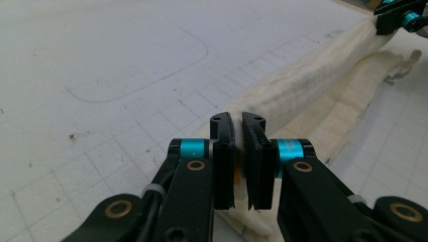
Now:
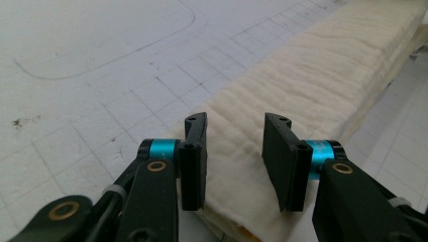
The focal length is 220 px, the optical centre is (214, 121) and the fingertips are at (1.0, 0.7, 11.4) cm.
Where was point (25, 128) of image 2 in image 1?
[78, 141]
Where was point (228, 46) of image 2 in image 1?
[237, 75]
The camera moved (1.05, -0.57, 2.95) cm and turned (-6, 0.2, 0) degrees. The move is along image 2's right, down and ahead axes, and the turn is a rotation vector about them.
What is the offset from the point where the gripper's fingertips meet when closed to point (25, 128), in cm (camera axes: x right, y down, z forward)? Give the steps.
Match in image 1: (78, 141)
Lens distortion: small
Without the rotation = (78, 141) rotated by (6, -0.2, 0) degrees = (77, 118)
Shift in x = 77 - 25 = 52 px
Pixels from centre = 77 - 214 = -137 px
Depth = (focal length · move right - pixels from centre · move ahead) / shift = (220 · 1.05 - (-137) · 2.95) / 52 = (231 - (-404.15)) / 52 = 635.15 / 52 = 12.2 cm
Right of the camera = (x - centre x) · depth / focal length = (25 - 214) · 12.2 / 220 = -10.5 cm
Down from the camera = (y - centre y) · depth / focal length = (128 - 121) · 12.2 / 220 = 0.4 cm
Offset = (right, down, depth) - fingertips = (-10.5, 0.4, 12.2) - (1.0, 0.7, 11.4) = (-11.5, -0.3, 0.8) cm
Is that point where the fingertips would close? no
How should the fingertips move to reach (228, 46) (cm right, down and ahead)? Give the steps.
Match in image 1: (237, 75)
Lens distortion: small
Without the rotation = (237, 75) rotated by (6, -0.2, 0) degrees = (237, 50)
Shift in x = 237 - 228 = 9 px, too small to triangulate
Depth by eye ≈ 18.4 cm
Right of the camera = (x - centre x) · depth / focal length = (228 - 214) · 18.4 / 220 = 1.2 cm
Down from the camera = (y - centre y) · depth / focal length = (46 - 121) · 18.4 / 220 = -6.3 cm
Offset = (right, down, depth) - fingertips = (1.2, -6.3, 18.4) - (1.0, 0.7, 11.4) = (0.2, -7.0, 7.0) cm
Is that point where the fingertips would close? no
